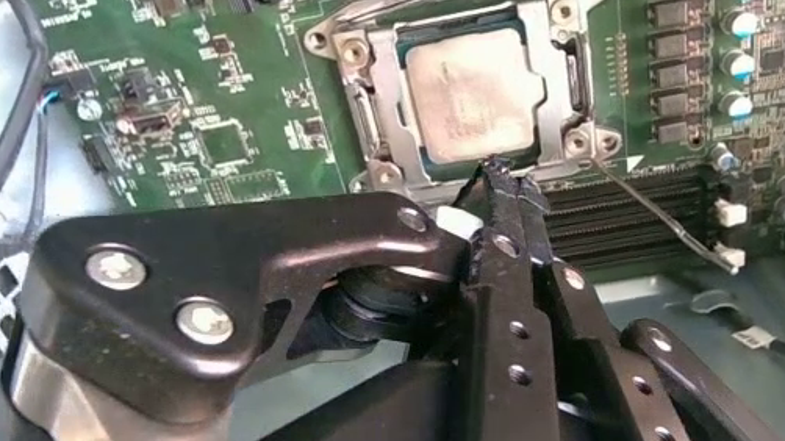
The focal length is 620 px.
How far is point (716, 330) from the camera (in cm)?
23.2
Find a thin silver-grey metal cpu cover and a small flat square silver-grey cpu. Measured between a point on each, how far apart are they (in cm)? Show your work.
Thin silver-grey metal cpu cover: at (393, 130), depth ≈ 21.7 cm
Small flat square silver-grey cpu: at (468, 100), depth ≈ 21.1 cm
Offset in the image plane ≈ 2.8 cm
Depth offset = 21.7 - 21.1 = 0.6 cm
Total distance = sqrt(offset in the image plane^2 + depth offset^2) = sqrt(2.8^2 + 0.6^2) = 2.9 cm
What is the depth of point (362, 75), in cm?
21.1
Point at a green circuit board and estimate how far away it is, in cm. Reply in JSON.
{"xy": [194, 53], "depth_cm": 21.0}
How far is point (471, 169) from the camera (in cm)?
23.1
